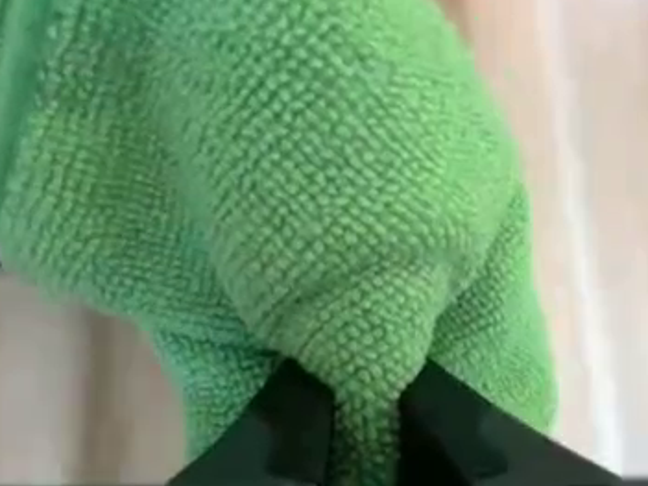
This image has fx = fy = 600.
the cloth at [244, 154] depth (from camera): 8 cm
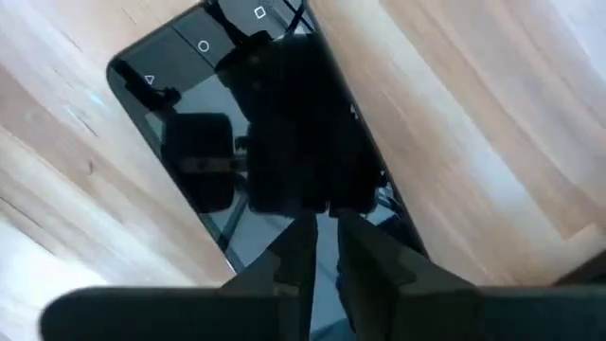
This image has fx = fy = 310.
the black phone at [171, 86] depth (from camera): 11 cm
